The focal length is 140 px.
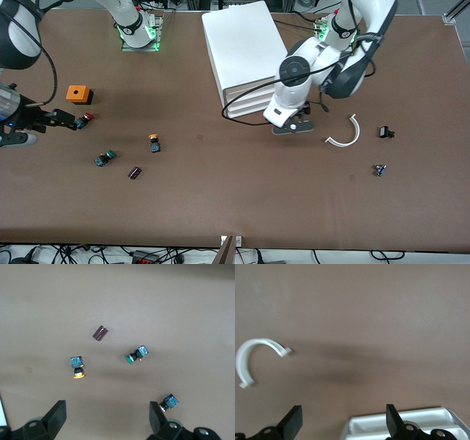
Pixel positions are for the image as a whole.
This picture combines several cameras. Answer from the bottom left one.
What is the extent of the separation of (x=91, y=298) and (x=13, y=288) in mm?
289

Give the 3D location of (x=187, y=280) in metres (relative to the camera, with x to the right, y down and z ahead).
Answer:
(0.237, -0.250, 0.486)

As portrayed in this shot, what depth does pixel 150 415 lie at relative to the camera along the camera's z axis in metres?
0.139

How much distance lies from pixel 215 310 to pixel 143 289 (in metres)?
0.263

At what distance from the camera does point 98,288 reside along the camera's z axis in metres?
0.500

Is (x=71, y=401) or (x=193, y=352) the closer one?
(x=193, y=352)

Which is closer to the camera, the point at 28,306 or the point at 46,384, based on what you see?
the point at 28,306

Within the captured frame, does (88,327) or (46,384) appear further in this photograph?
(46,384)

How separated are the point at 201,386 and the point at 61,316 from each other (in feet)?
1.918

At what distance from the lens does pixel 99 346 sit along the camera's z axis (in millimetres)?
529

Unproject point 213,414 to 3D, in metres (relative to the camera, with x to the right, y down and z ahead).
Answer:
(0.373, 0.241, 0.549)

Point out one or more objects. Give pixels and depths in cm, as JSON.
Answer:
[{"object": "button", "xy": [77, 368], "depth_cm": 52.0}]

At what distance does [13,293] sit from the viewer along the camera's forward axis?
0.513 meters

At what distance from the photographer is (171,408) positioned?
1.718ft

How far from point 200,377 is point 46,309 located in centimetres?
62.5

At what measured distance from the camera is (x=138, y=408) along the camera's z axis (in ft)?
1.828

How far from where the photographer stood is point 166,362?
52.8 cm

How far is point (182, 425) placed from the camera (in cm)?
56.0
